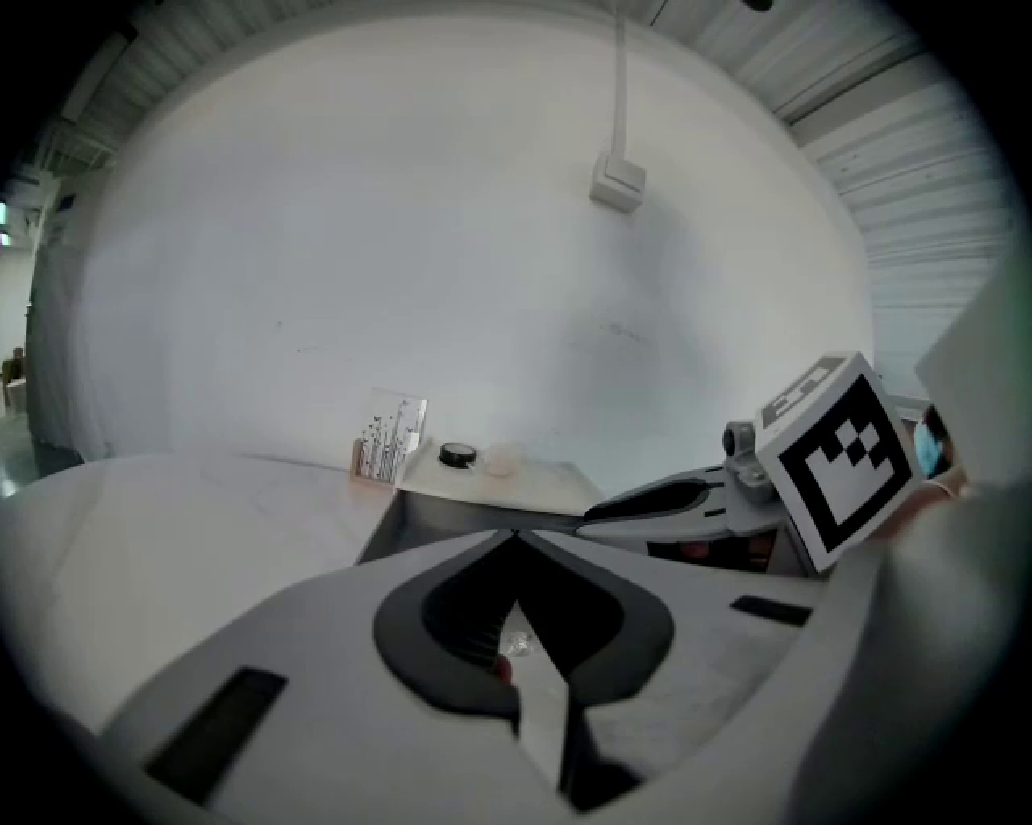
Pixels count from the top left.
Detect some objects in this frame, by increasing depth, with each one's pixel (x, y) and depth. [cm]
- beige round object: [505, 460], 29.6 cm
- white tray: [539, 485], 29.9 cm

